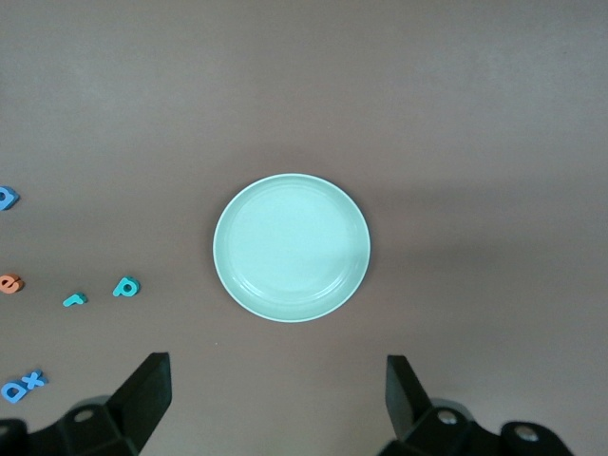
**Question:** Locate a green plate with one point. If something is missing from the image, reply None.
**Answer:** [292, 247]

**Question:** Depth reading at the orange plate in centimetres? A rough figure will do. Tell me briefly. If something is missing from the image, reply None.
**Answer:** None

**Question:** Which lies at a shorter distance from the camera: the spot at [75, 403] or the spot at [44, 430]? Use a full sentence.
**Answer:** In the depth comparison of the spot at [75, 403] and the spot at [44, 430], the closer one is the spot at [44, 430].

